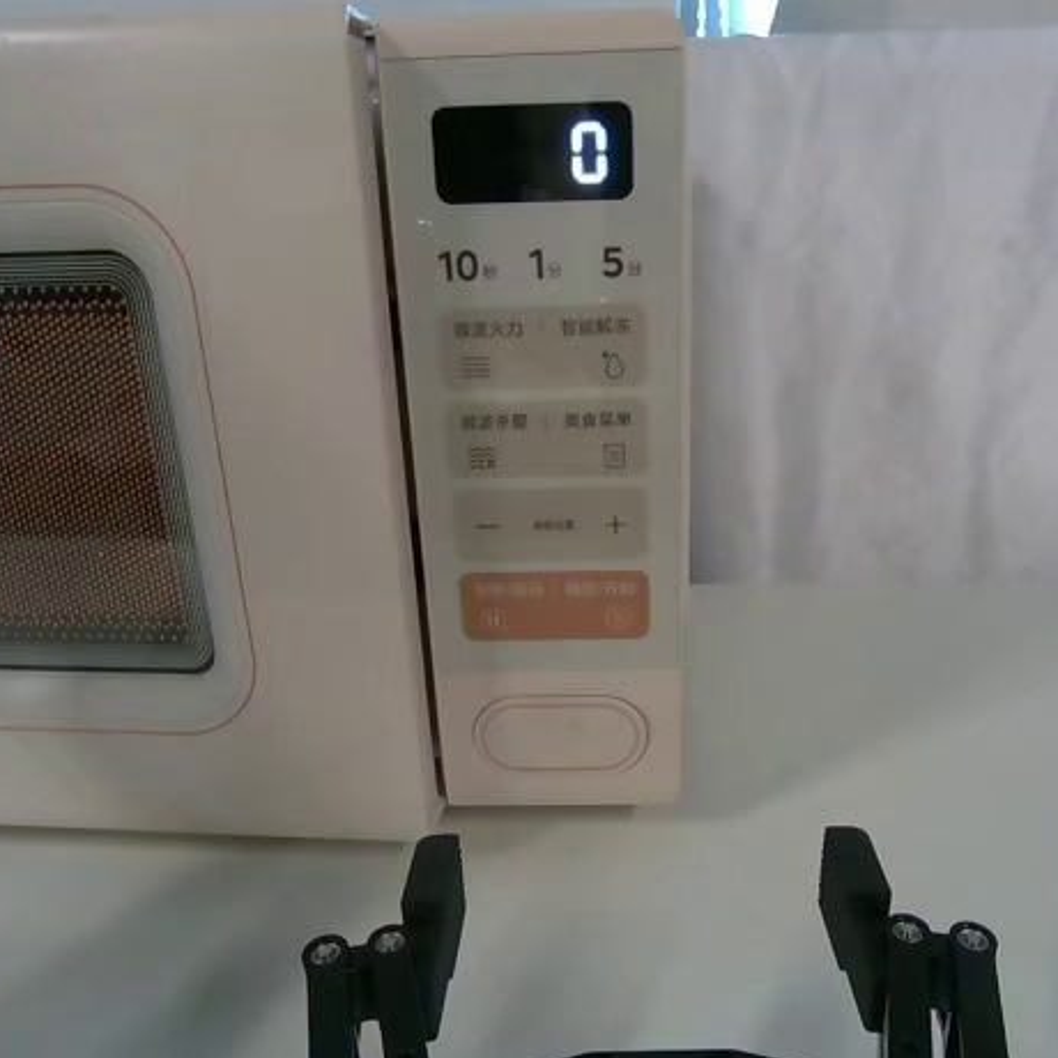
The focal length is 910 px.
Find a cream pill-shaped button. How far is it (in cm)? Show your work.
Location: (562, 739)
Endpoints: (474, 733), (647, 733)
Size in pixels = 647 - 474 = 173 px
Real size ≈ 5.6 cm
Distance = focal length × real size / size in pixels = 910 × 5.6 / 173 = 29.5 cm
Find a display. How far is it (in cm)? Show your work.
Location: (532, 155)
Endpoints: (434, 155), (632, 150)
Size in pixels = √((632 - 434)² + (155 - 150)²) = 198 px
Real size ≈ 5.2 cm
Distance = focal length × real size / size in pixels = 910 × 5.2 / 198 = 23.9 cm
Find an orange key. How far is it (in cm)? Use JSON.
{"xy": [557, 603], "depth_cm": 28.0}
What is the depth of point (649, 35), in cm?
22.8
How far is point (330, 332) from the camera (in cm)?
25.4
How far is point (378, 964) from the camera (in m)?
0.147
